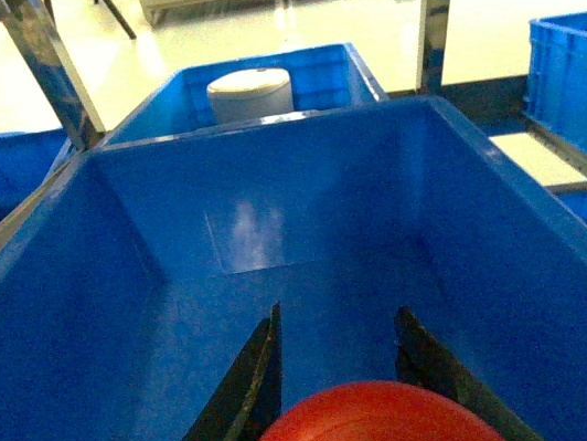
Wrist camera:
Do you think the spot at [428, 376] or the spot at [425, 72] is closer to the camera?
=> spot at [428, 376]
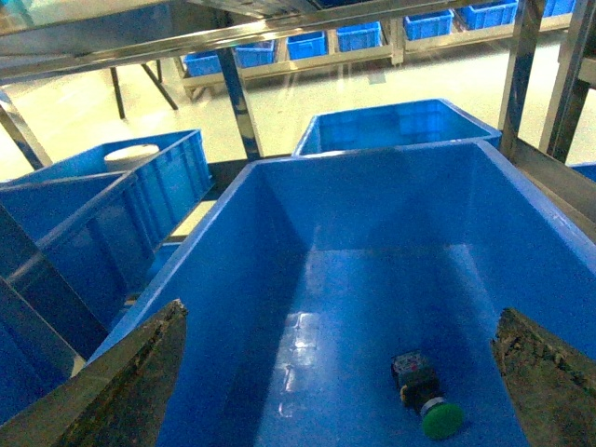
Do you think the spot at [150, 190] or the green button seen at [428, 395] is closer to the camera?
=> green button seen at [428, 395]
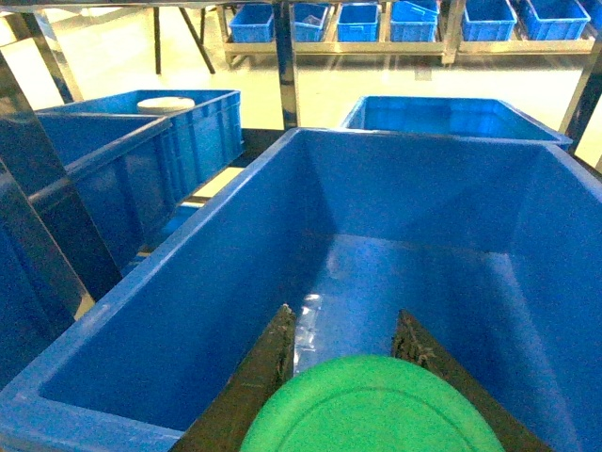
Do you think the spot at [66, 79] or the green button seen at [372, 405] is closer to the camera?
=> green button seen at [372, 405]
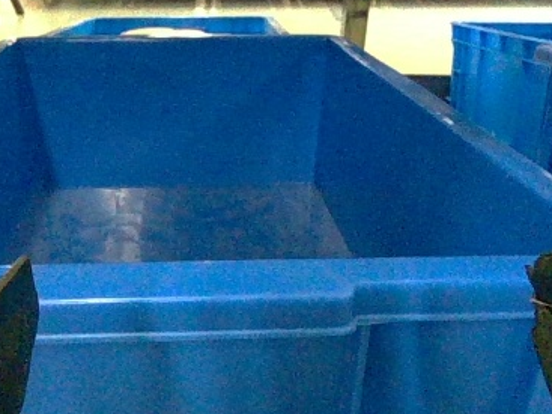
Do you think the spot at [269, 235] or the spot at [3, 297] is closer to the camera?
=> spot at [3, 297]
